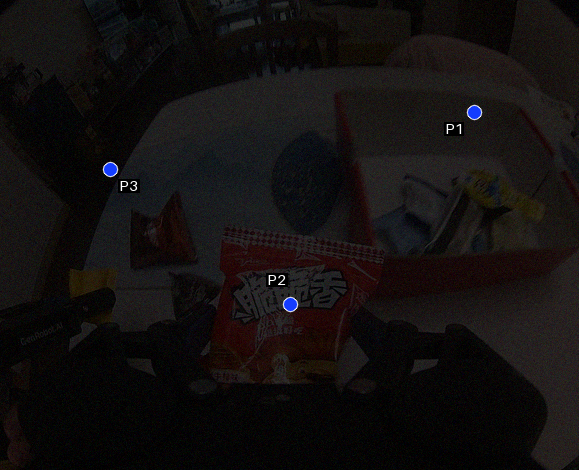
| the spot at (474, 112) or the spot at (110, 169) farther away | the spot at (110, 169) |
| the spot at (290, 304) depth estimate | 12.8 centimeters |
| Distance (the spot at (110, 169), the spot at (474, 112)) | 219.6 centimeters |
